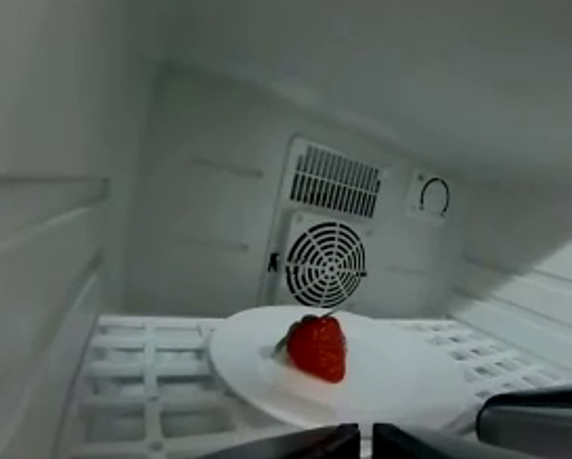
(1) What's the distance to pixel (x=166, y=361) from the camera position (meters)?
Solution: 0.161
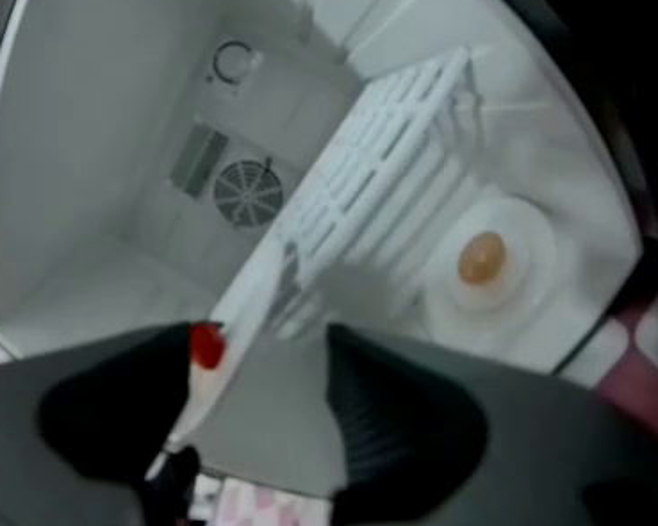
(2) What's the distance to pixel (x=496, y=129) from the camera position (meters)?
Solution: 0.173
